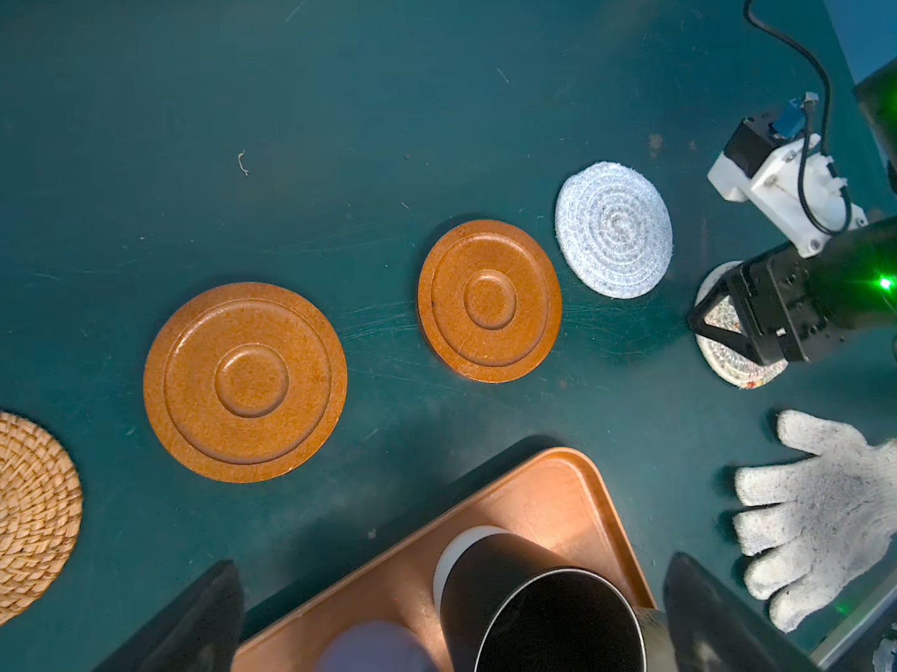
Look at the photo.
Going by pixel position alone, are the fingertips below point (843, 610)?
No.
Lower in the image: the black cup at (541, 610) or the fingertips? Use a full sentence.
In the image, the black cup at (541, 610) appears lower than the fingertips.
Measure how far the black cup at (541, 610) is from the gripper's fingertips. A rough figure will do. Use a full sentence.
The gap between the jaw tips and the black cup at (541, 610) is about 211 millimeters.
